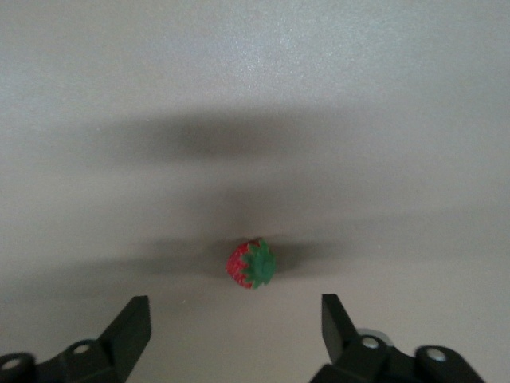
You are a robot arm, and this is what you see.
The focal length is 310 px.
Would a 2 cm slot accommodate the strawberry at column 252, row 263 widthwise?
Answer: no
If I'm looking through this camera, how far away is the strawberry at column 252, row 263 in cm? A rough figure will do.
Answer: 21 cm
